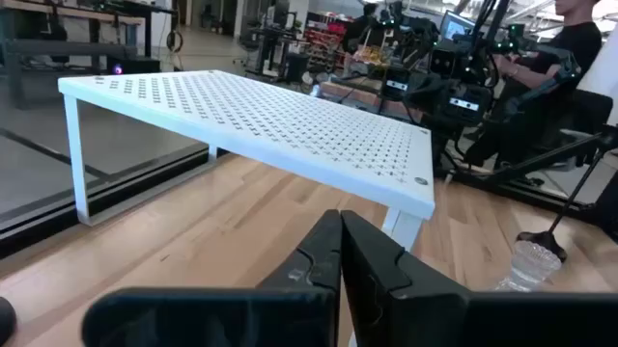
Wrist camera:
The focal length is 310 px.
How far from the camera would you say the surface at (175, 142) is? Round it. Answer: The depth is 242 cm.
Depth ordering question: the surface at (192, 79) in front of the surface at (30, 40) relative to the camera? Write 1 for yes and 0 for no. Answer: 1
Is the surface at (221, 120) at less than 15 cm from the camera? Write 1 for yes and 0 for no. Answer: 0
Which has the larger depth value, the surface at (98, 253) or the surface at (349, 238)? Answer: Farther: the surface at (98, 253)
How far is the surface at (137, 183) from where the picture was taken? Round it. Answer: About 40 cm.
